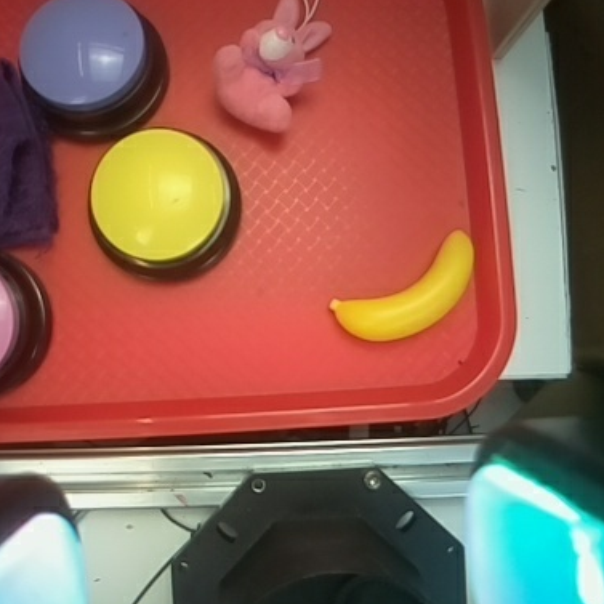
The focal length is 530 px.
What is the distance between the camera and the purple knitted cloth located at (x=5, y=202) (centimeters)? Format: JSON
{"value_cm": 29.5}

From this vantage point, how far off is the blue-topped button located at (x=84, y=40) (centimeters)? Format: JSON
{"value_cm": 28.6}

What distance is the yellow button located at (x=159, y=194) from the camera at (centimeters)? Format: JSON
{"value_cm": 27.9}

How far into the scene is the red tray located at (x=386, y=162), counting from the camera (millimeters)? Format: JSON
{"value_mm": 320}

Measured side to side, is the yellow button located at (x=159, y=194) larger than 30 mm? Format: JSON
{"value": true}

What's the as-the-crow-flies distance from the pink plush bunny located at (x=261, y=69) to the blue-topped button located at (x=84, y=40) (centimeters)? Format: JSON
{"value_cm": 10.0}

